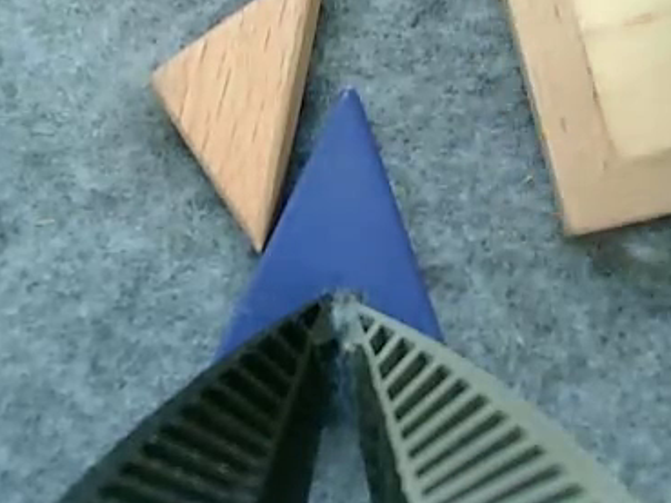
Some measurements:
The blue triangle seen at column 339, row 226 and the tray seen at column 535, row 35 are 4.3 centimeters apart.
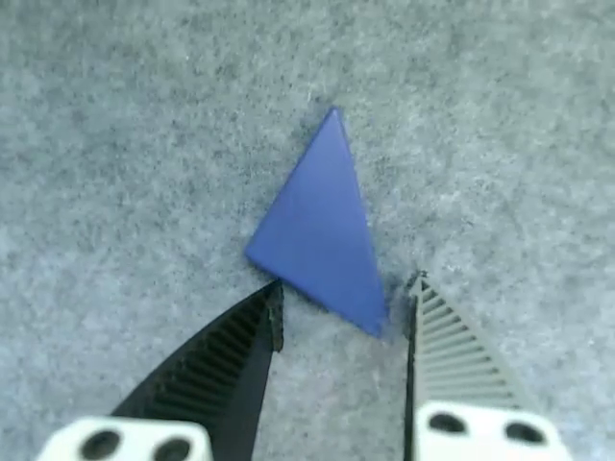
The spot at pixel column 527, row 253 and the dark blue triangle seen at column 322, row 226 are 5.8 centimeters apart.
